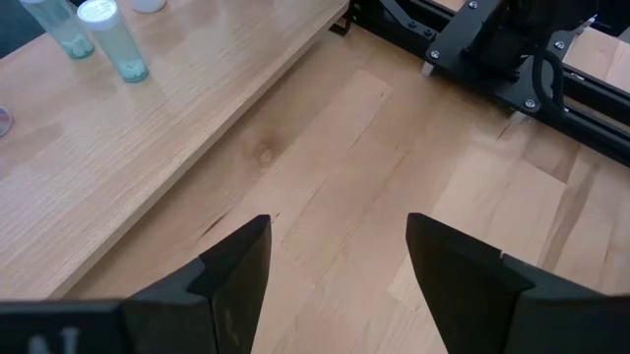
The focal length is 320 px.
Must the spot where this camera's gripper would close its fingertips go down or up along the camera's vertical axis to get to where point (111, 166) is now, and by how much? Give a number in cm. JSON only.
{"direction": "up", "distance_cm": 2.5}

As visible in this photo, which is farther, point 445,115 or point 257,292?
point 445,115

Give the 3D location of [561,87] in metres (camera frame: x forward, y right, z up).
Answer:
(0.314, 0.246, 0.090)

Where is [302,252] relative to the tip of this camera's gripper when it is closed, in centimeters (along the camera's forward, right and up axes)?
(15.1, -2.3, -4.4)

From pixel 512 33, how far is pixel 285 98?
22.3cm

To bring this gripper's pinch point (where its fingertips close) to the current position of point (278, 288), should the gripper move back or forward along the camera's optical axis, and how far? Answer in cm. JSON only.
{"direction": "forward", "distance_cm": 13.7}

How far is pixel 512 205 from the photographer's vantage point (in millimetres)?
291

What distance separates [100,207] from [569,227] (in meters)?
0.39

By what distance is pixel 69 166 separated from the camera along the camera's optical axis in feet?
0.76

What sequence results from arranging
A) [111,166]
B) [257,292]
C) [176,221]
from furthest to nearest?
[176,221] > [111,166] > [257,292]

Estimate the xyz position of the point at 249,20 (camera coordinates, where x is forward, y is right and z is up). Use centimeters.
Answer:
(31.5, -6.8, 15.6)

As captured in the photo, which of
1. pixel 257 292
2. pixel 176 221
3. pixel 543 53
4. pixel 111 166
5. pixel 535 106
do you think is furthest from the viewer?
pixel 535 106

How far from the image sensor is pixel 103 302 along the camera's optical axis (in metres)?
0.03

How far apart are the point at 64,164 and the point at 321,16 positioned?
265 millimetres

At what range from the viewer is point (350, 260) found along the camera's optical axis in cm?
26.0

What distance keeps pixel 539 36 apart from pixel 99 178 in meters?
0.38

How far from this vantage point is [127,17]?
0.30 metres

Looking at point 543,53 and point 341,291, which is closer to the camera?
point 341,291

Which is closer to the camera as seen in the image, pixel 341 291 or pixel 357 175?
pixel 341 291

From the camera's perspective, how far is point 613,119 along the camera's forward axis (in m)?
0.34

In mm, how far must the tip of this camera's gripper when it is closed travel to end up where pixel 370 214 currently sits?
174

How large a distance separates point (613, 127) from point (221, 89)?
38.5 centimetres

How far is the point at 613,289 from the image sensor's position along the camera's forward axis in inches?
10.32

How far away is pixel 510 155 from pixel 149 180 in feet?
1.08

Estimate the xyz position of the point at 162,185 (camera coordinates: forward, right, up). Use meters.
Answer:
(0.234, -0.115, -0.007)

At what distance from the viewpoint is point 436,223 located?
0.10 m

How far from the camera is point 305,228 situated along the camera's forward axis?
27.0cm
